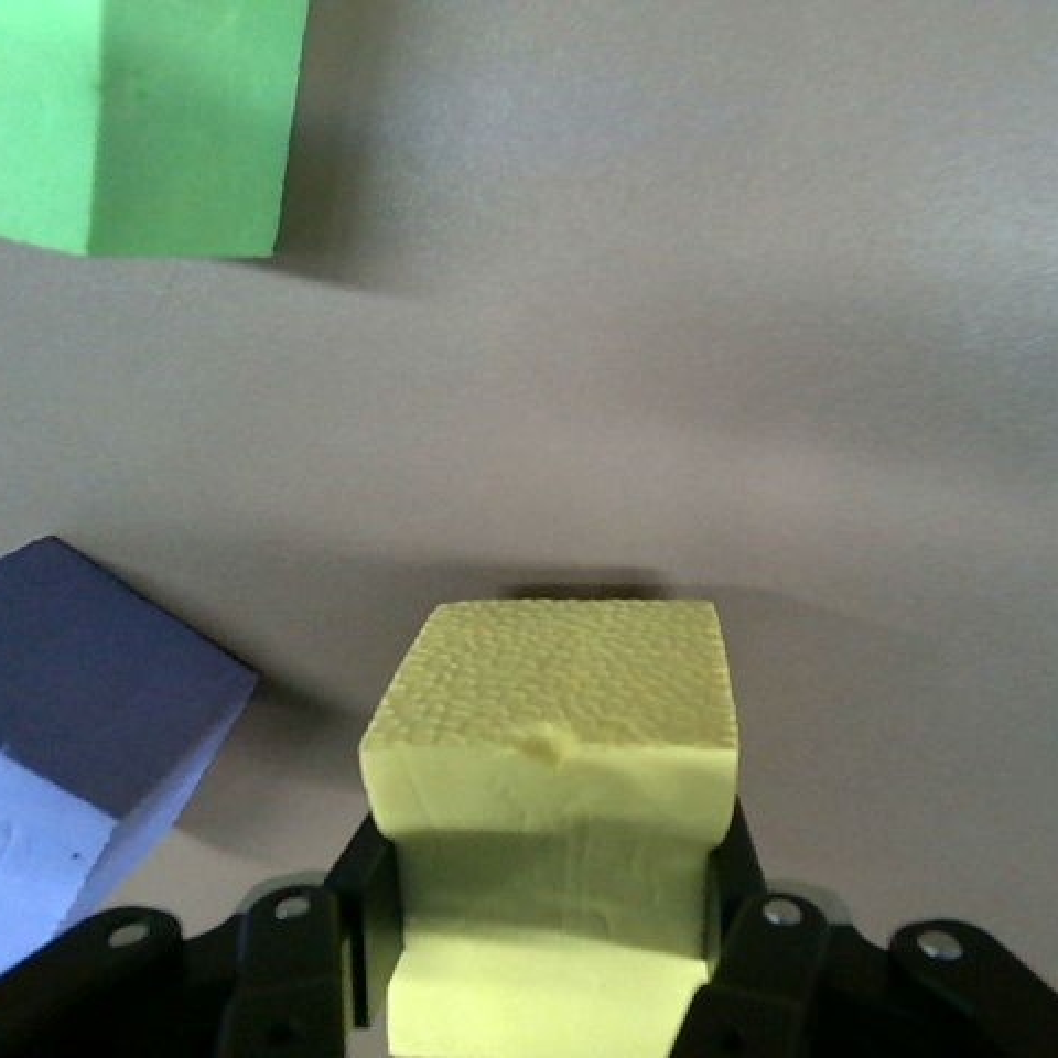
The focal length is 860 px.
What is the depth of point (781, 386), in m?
0.183
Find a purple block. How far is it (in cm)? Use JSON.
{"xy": [69, 715], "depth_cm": 17.2}
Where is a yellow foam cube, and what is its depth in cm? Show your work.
Location: (549, 748)
Endpoints: (382, 828), (726, 828)
Apparent size = 726 - 382 = 344 px
Physical size ~ 5.5 cm
Depth = focal length * physical size / apparent size = 860 * 5.5 / 344 = 13.8 cm
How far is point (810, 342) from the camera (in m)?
0.180
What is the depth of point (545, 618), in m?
0.174
